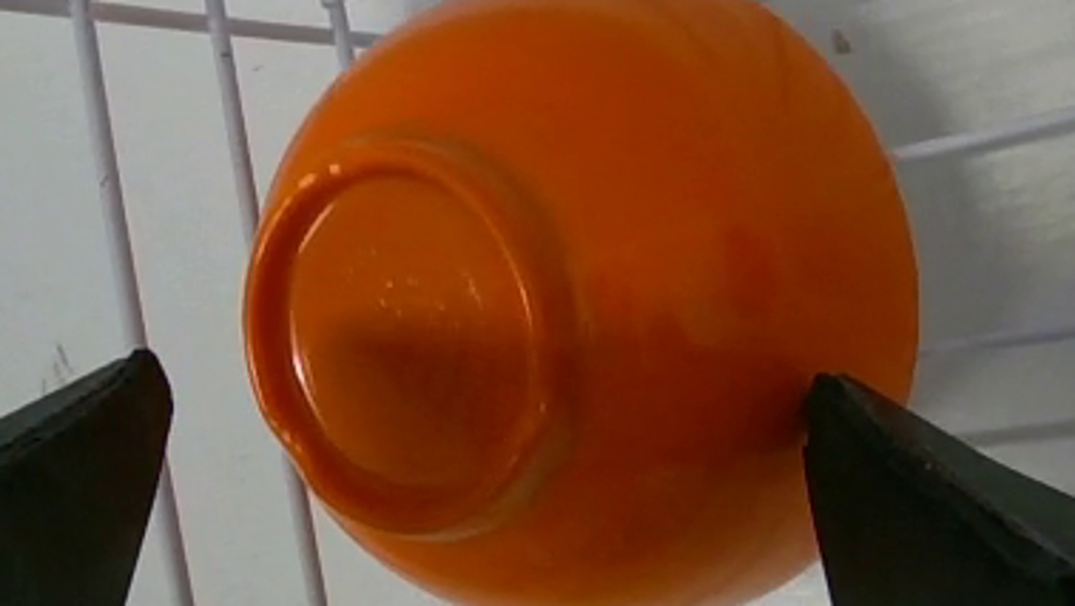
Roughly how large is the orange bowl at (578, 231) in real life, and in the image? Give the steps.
True size ≈ 9.6 cm
Edge pixels: (419, 581), (755, 0)
Size in pixels = sqrt((755 - 419)^2 + (581 - 0)^2) = 671 px
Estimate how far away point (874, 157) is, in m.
0.16
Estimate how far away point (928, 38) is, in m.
0.19
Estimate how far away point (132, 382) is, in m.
0.14
